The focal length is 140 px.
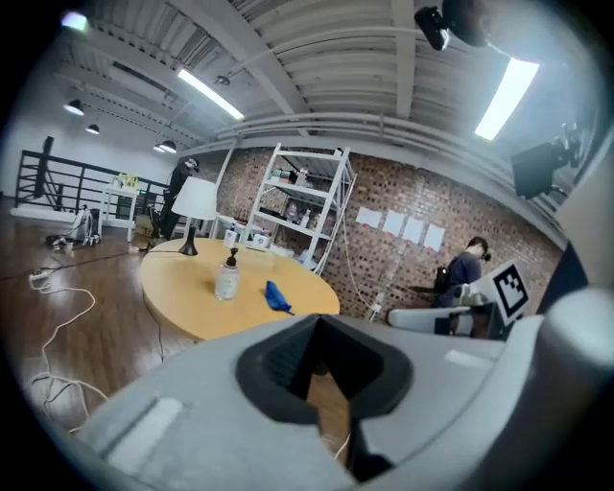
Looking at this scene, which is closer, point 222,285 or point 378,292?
point 222,285

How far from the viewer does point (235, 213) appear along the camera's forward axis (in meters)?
2.775

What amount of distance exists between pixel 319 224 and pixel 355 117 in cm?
146.0

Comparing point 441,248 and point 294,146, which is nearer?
point 441,248

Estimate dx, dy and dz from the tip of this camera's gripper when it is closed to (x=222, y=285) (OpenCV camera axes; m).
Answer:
(-0.294, 0.081, 0.288)

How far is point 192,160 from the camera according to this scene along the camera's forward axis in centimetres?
187.8

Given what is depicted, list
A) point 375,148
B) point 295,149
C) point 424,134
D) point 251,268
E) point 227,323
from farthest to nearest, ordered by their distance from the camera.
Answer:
point 295,149 → point 375,148 → point 424,134 → point 251,268 → point 227,323

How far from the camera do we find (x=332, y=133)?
2.049m

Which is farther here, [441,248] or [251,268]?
[441,248]

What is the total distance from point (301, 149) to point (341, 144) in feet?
2.285

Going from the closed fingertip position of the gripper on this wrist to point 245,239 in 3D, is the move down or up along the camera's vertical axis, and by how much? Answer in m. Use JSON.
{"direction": "up", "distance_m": 0.096}

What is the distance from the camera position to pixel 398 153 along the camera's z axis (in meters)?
1.660

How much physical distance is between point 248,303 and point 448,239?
6.888 feet

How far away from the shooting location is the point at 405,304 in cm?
153.8

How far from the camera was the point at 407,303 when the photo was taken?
5.020 feet

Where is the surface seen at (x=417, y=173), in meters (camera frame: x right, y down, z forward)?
(1.372, -0.918, 1.555)

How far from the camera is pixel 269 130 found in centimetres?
230.1

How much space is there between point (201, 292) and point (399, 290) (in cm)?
190.3

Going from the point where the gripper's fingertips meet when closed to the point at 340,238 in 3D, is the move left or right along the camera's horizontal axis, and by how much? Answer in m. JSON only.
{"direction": "right", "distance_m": 0.347}

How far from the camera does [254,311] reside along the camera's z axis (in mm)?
421

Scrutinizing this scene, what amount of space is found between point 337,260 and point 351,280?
0.327m

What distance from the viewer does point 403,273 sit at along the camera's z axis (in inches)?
62.21

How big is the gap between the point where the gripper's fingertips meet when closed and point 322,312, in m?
0.512

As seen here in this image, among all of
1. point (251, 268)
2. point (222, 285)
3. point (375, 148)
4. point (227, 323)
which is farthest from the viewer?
point (375, 148)

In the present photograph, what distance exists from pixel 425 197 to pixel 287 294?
1.951 meters

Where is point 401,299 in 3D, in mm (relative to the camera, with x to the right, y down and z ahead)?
(1087, 711, 1562)

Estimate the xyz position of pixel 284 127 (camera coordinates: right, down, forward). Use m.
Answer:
(-0.515, -2.041, 2.123)
